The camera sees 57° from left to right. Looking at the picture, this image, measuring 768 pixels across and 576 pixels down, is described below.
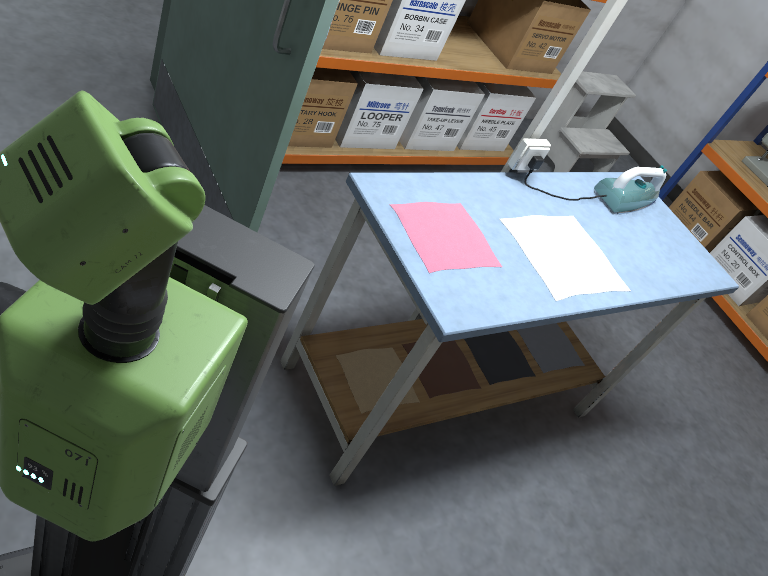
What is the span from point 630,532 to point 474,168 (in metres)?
1.992

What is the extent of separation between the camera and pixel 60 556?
1265mm

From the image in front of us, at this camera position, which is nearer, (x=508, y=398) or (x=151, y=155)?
(x=151, y=155)

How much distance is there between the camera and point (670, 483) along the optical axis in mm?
2738

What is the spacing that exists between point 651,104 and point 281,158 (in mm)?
3119

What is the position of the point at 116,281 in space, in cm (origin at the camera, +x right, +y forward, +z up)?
(-18.6, 49.4, 0.5)

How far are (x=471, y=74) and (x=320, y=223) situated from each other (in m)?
0.944

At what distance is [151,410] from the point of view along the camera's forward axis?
0.609 metres

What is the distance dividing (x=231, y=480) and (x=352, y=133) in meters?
1.693

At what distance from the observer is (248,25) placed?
2199mm

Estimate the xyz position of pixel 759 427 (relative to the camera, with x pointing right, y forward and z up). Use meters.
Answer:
(1.680, 3.184, -0.624)

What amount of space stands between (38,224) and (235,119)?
1987mm

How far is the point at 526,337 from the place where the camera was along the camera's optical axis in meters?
2.683

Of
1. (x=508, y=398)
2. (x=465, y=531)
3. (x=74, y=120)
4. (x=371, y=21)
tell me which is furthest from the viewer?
(x=371, y=21)

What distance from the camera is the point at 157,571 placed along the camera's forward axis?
1.184 meters

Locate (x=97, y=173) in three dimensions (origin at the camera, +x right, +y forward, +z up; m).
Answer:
(-0.181, 0.450, 0.072)

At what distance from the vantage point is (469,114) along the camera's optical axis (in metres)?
3.401

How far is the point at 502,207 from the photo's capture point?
2051 mm

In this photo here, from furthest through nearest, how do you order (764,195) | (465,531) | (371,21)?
(764,195)
(371,21)
(465,531)

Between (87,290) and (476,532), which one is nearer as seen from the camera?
(87,290)

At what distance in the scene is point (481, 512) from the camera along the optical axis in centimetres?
232.3

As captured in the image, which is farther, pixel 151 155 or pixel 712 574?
pixel 712 574

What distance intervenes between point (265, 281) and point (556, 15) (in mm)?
2827
